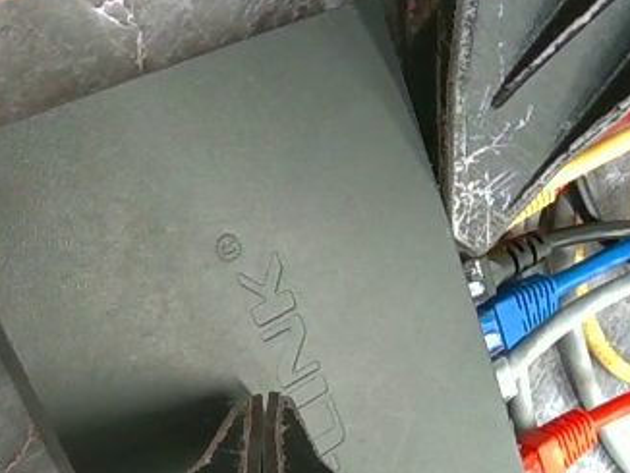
From the viewpoint of this photo, the spot at (279, 147) is 0.153 metres away.
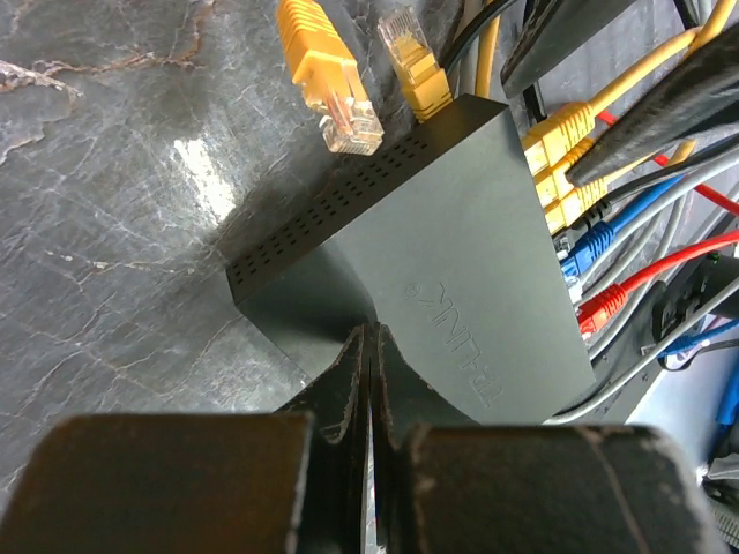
From the viewpoint of this photo, the spot at (246, 115) is 0.140 metres away.
